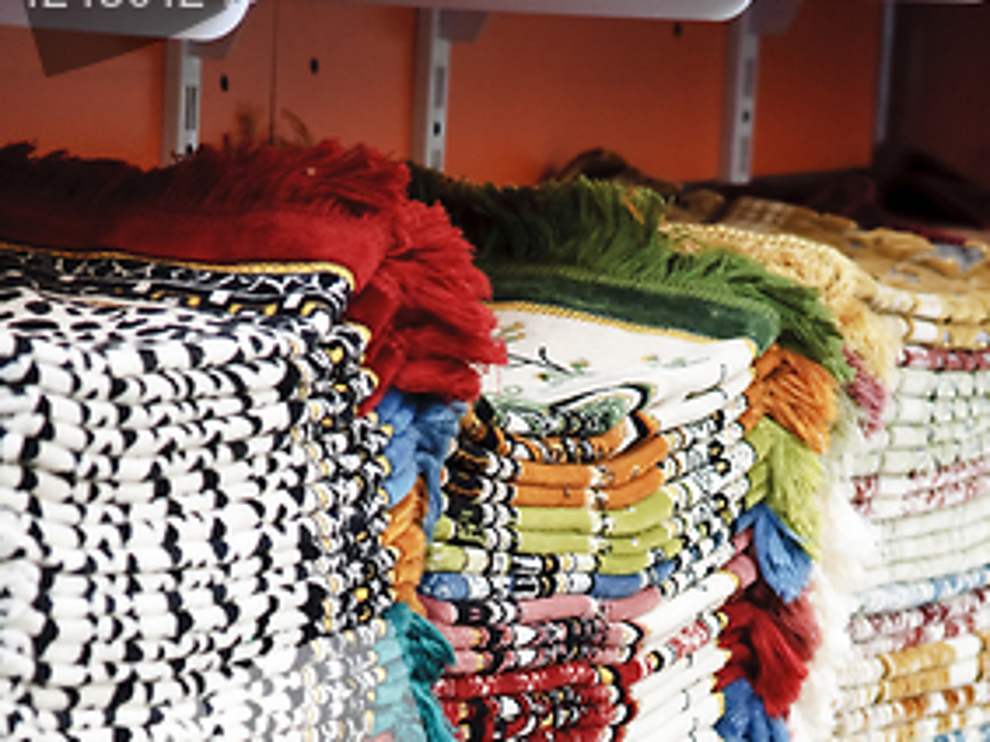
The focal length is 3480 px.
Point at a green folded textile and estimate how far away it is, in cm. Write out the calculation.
Location: (627, 264)
Edges: (414, 190), (841, 341)
Span in pixels = sqrt((841 - 414)^2 + (341 - 190)^2) = 453 px
Actual span: about 20.7 cm
Depth = focal length * actual span / span in pixels = 3480 * 20.7 / 453 = 159.0 cm
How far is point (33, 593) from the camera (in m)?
1.266
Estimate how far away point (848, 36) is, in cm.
201.8
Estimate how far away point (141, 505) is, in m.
1.297
